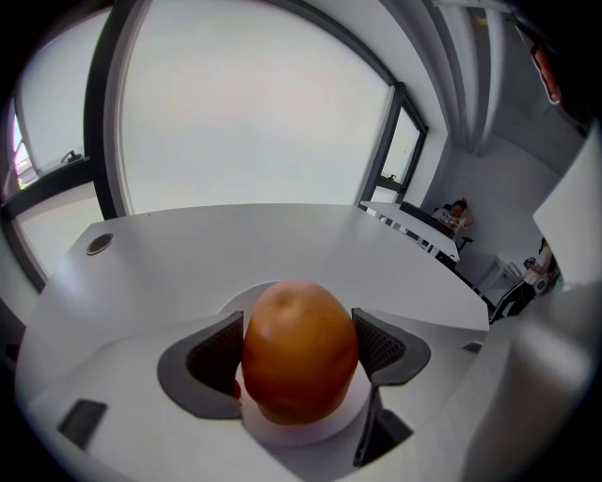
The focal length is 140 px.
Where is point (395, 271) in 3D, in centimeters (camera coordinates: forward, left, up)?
(30.3, -22.8, -7.2)

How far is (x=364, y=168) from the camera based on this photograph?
1062mm

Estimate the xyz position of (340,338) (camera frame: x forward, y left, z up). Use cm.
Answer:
(7.7, -2.4, -6.1)

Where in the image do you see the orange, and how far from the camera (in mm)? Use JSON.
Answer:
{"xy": [298, 347], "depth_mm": 69}

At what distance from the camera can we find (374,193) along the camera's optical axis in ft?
4.165

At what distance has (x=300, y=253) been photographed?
0.289m

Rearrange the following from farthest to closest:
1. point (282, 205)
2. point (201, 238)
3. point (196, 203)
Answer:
1. point (196, 203)
2. point (282, 205)
3. point (201, 238)

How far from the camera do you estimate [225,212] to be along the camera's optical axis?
0.357 m

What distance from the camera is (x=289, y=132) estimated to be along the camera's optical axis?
2.017 feet

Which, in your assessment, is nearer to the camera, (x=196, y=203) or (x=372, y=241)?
(x=372, y=241)

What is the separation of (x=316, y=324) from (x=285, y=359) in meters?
0.027

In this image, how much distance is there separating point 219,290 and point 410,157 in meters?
2.108

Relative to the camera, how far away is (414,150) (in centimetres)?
126.1

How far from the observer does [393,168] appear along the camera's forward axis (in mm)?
1229

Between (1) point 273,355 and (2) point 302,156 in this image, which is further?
(2) point 302,156

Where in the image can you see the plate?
(316,433)

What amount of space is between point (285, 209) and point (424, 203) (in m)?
1.921

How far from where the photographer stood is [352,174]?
1.030 meters

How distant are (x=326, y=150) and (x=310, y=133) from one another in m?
0.159
